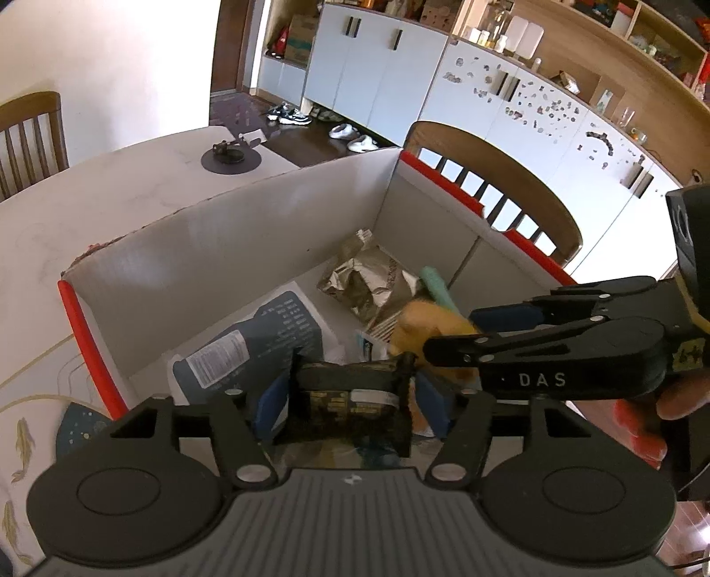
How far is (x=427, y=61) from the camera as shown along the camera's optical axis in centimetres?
149.4

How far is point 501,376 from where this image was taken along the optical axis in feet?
0.435

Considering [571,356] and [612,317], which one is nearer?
[571,356]

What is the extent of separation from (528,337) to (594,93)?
74.99 inches

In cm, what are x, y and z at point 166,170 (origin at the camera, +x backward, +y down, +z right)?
(-35.2, -15.9, -23.6)

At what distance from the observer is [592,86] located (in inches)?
45.97

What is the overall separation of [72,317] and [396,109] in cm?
208.7

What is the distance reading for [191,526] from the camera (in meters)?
0.041

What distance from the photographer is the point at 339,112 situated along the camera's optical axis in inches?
82.69

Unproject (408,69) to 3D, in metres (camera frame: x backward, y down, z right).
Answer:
(-1.598, -1.331, 0.332)

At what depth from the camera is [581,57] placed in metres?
1.116

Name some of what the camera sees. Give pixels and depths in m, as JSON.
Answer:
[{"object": "dark snack packet", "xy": [350, 397], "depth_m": 0.139}, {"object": "toy", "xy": [425, 326], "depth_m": 0.210}]

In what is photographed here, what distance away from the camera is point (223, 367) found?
156 millimetres

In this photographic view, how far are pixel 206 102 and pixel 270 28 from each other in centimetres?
188.5

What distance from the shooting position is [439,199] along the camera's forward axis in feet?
0.885

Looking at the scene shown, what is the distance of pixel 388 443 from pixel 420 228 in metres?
0.208

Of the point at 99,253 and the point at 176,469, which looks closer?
the point at 176,469

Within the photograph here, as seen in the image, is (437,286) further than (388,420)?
Yes
